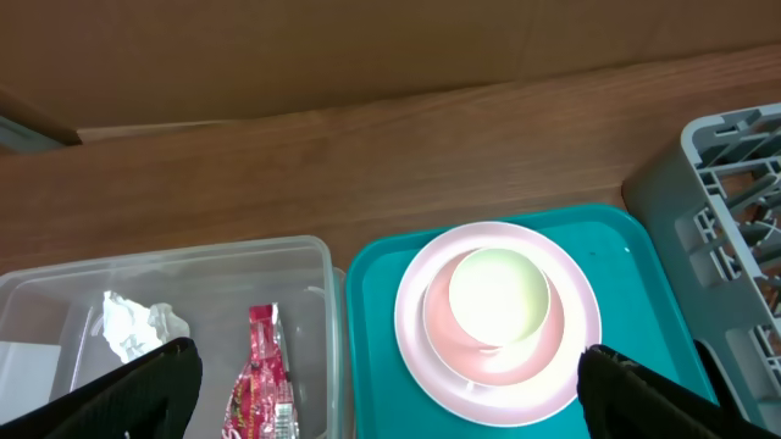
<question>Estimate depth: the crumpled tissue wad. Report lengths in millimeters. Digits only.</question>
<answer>366</answer>
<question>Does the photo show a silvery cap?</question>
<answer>No.</answer>
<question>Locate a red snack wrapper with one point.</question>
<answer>[262, 372]</answer>
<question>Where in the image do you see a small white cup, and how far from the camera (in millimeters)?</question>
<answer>[498, 293], 301 millimetres</answer>
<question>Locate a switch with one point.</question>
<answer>No switch in view.</answer>
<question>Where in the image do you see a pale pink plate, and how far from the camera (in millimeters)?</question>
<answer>[559, 356], 349 millimetres</answer>
